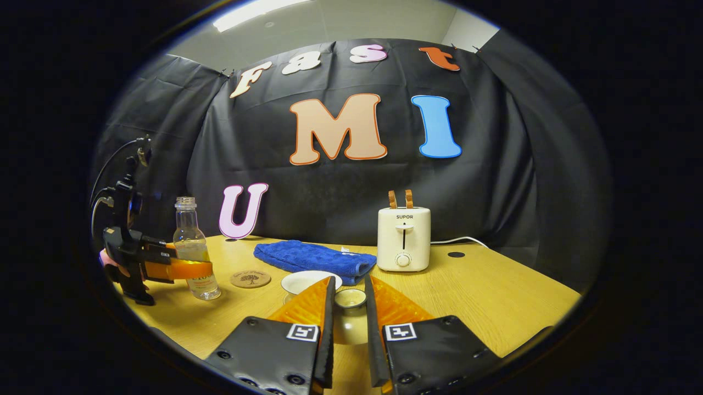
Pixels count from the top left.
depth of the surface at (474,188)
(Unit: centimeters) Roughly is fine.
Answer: I'd say 54 cm.
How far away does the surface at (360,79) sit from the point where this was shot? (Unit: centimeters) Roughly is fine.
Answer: Roughly 64 cm.
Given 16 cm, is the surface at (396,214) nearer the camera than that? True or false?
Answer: False
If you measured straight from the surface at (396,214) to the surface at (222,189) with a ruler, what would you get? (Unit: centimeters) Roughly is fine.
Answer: It comes to 91 cm.
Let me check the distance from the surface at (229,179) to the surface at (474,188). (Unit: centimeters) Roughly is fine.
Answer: It's about 114 cm.
